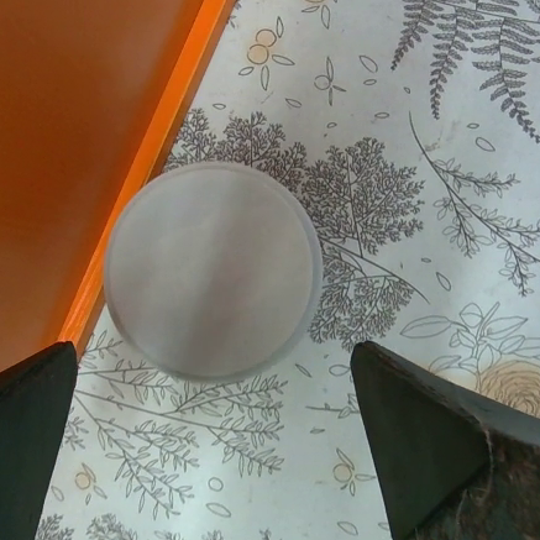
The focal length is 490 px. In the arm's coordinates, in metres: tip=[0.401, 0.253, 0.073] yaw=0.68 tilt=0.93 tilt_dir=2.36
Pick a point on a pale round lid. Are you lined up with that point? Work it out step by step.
Pale round lid: pixel (214, 258)
Spot straight below the gripper: (214, 352)
Error right in the picture ~ 0.002 m
Error up in the picture ~ 0.028 m
Picture right, in the arm's axes = (cos(yaw), sin(yaw)) = (cos(0.68), sin(0.68)) = (0.778, 0.629)
Picture up, in the arm's axes = (-sin(yaw), cos(yaw)) = (-0.629, 0.778)
Move = error right * picture right + error up * picture up = 0.002 * (0.778, 0.629) + 0.028 * (-0.629, 0.778) = (-0.016, 0.023) m
Goal = tip + move = (0.401, 0.253) + (-0.016, 0.023) = (0.385, 0.276) m
Distance to move = sqrt((-0.016)**2 + 0.023**2) = 0.028 m
Lined up (within 0.02 m)? 0.028 >= 0.02, so no
